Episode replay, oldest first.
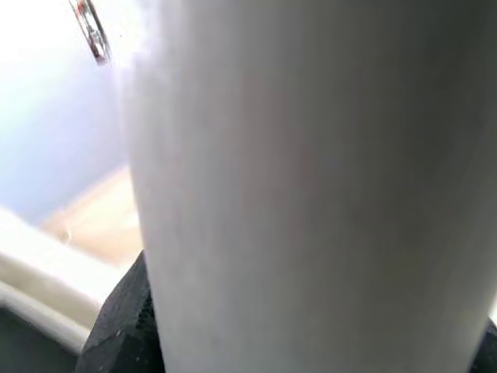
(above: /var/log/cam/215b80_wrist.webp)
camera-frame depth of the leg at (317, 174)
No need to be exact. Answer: 0.04 m
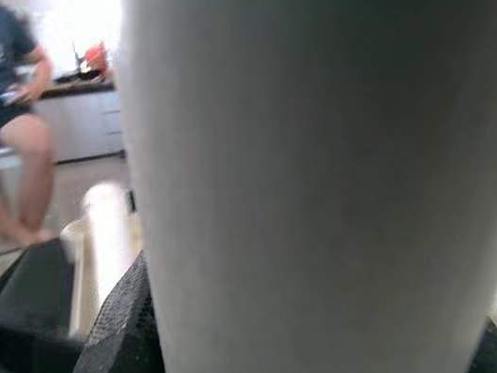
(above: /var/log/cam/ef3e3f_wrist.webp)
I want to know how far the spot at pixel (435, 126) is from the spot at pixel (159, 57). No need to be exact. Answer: 0.03 m
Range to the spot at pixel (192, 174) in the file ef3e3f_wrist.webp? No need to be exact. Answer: 0.05 m
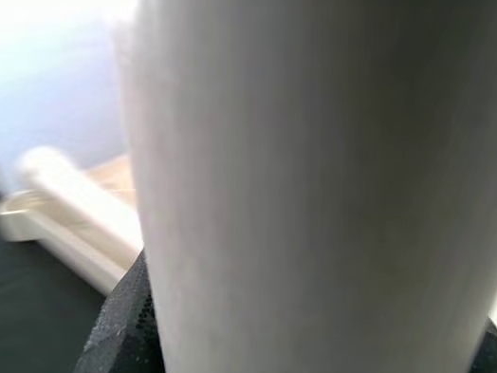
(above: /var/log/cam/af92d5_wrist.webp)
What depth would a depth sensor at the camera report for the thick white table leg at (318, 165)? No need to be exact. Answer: 0.04 m
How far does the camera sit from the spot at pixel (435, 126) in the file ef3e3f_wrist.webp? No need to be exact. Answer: 0.04 m
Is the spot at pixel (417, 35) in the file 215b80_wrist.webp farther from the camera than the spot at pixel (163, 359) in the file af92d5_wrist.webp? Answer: Nope
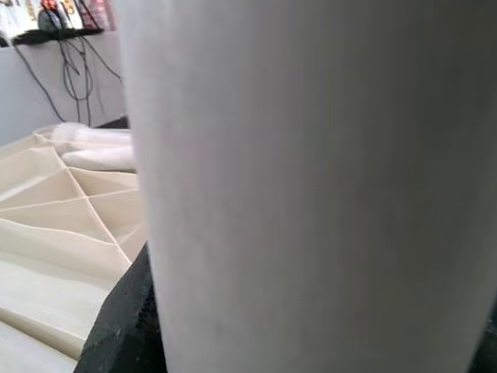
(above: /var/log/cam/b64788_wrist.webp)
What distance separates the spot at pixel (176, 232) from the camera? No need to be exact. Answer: 0.05 m
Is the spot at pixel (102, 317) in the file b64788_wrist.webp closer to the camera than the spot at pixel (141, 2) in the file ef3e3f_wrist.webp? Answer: Nope
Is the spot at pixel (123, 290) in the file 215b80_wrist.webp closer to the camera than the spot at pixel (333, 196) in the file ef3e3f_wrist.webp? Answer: Nope
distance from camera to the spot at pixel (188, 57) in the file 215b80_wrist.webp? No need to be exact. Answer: 0.04 m
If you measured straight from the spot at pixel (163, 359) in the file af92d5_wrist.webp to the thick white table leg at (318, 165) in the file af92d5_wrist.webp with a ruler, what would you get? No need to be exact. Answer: 0.04 m
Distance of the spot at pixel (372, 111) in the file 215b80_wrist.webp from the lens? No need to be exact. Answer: 0.04 m
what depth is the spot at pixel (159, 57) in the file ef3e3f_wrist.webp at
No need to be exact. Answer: 0.04 m
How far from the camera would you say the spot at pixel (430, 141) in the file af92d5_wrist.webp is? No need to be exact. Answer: 0.04 m
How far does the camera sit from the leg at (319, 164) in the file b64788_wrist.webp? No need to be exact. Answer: 0.04 m
